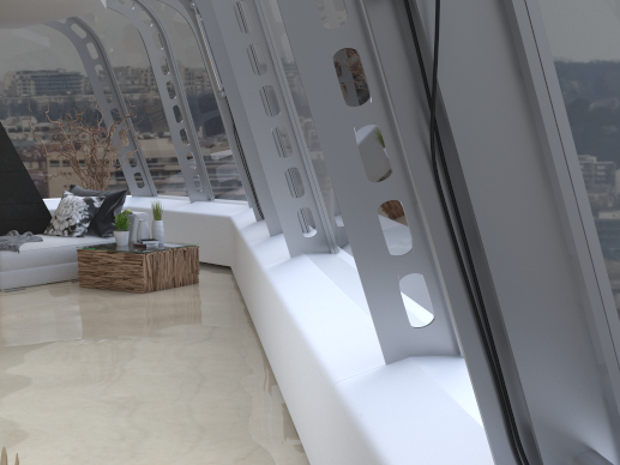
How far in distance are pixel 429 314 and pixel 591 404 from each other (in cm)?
213

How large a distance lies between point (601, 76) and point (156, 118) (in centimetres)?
1187

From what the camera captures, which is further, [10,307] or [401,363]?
[10,307]

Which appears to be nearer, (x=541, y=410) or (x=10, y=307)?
(x=541, y=410)

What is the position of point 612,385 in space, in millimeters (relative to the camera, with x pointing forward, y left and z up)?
(2504, -703, -358)

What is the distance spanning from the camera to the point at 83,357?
300 inches

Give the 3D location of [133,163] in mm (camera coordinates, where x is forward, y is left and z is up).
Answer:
(14330, 2378, 927)

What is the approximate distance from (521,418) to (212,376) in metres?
4.54

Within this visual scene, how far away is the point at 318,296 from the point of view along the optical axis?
19.5 feet

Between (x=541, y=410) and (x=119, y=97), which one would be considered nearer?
(x=541, y=410)

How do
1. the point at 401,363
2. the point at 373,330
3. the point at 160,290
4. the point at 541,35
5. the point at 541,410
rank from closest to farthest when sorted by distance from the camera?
1. the point at 541,35
2. the point at 541,410
3. the point at 401,363
4. the point at 373,330
5. the point at 160,290

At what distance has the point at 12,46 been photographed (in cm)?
1366

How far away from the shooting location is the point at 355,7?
4.01m

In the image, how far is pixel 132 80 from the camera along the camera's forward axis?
13.7m

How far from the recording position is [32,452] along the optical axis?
5346 millimetres

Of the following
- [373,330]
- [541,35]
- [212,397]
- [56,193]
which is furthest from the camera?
[56,193]

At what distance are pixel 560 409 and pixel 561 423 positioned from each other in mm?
36

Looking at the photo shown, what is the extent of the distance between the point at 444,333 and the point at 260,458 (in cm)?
150

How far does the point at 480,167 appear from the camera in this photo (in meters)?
2.47

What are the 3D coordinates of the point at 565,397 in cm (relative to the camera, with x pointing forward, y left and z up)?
(255, -61, -39)

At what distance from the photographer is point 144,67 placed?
44.0 ft

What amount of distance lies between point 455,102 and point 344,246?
4.50 metres

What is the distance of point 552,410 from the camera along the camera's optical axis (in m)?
2.55
